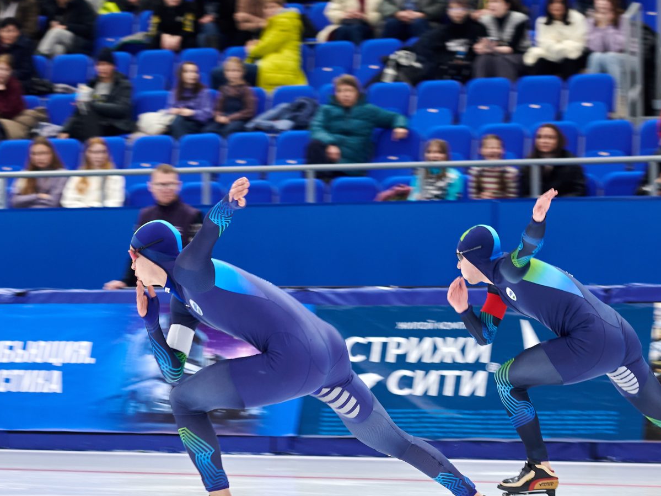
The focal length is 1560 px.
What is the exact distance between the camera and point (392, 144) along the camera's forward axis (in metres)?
13.2

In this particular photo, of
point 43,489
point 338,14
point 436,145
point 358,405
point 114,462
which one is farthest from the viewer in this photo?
point 338,14

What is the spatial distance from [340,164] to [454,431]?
3.01m

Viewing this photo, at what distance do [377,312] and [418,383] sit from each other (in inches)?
22.7

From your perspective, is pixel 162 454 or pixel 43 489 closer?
pixel 43 489

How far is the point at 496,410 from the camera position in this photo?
10.4m

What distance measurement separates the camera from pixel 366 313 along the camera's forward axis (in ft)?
35.5

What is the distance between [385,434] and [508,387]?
207 cm

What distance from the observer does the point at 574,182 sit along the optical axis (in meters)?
12.0

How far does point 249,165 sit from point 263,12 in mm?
2877

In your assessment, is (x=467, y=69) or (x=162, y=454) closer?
(x=162, y=454)

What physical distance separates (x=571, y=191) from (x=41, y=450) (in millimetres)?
4425

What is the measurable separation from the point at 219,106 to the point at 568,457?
5.14 meters

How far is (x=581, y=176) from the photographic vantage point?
12.0 m

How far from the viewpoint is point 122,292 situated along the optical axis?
10.9 metres

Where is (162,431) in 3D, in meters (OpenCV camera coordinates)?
(-1.14, 1.25, 10.61)

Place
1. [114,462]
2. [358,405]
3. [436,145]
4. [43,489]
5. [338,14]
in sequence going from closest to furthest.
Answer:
[358,405] < [43,489] < [114,462] < [436,145] < [338,14]

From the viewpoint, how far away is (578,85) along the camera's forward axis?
13.3 metres

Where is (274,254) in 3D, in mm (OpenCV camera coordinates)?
(-452, 49, 12557)

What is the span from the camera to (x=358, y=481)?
907 cm

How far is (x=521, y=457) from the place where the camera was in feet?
34.0

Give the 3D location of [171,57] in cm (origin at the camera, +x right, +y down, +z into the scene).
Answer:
(-155, -186, 1514)

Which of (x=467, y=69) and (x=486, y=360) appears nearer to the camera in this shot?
(x=486, y=360)
